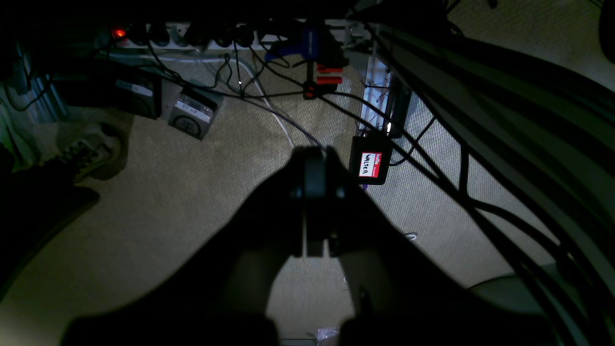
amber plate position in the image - amber plate not found
point (289,50) distance to camera - 482 millimetres
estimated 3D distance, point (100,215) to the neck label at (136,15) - not visible
the red-and-white label camera range - 660 millimetres
depth to point (268,110) - 666 millimetres
